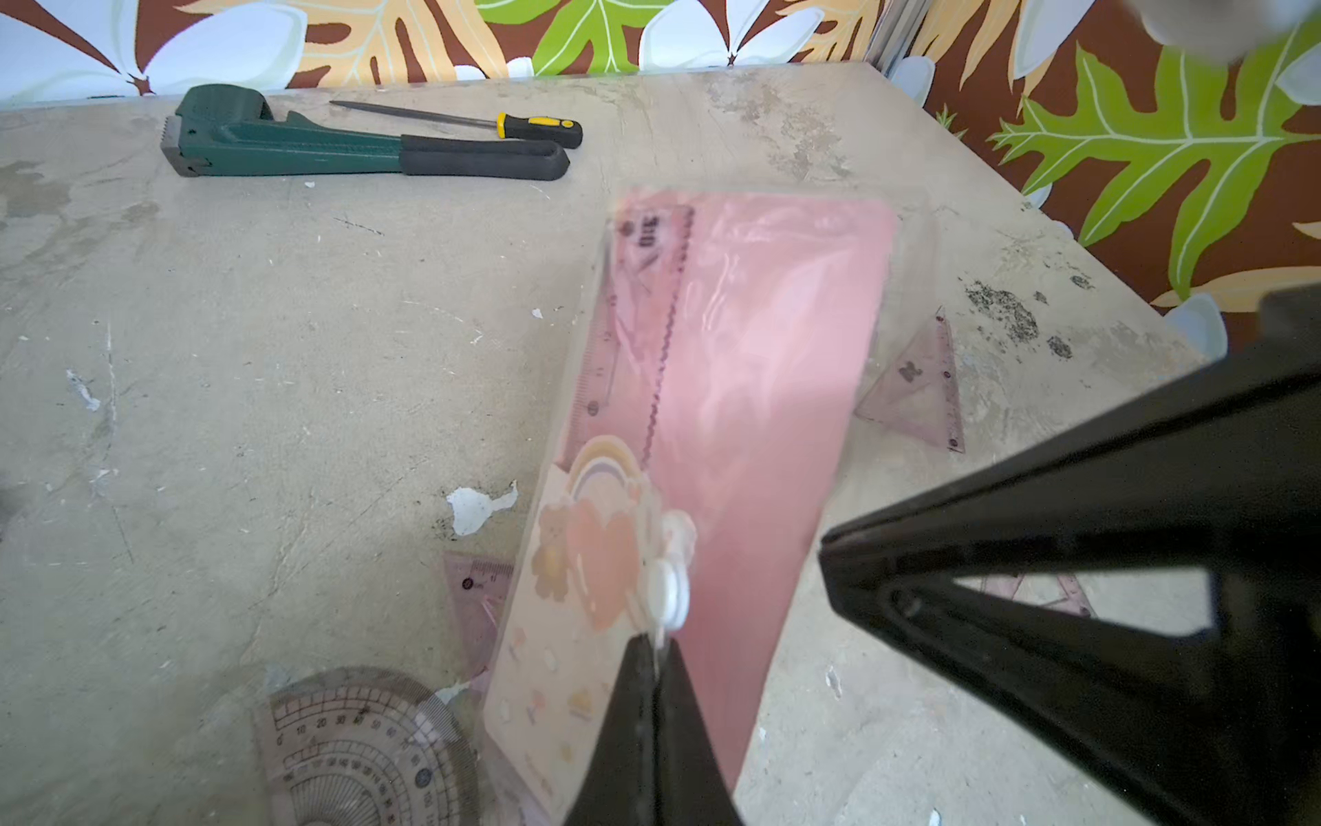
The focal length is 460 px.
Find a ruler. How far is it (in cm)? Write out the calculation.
Position in the image: (616, 391)
Edges: (608, 433), (651, 208)
Size in the image = √((651 − 608)² + (433 − 208)²) = 229 px
Real size ≈ 5.7 cm
Depth = focal length × real size ÷ size in the image = 460 × 5.7 ÷ 229 = 11.4 cm
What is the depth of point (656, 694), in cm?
7.7
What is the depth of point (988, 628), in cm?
8.9
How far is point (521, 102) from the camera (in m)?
0.371
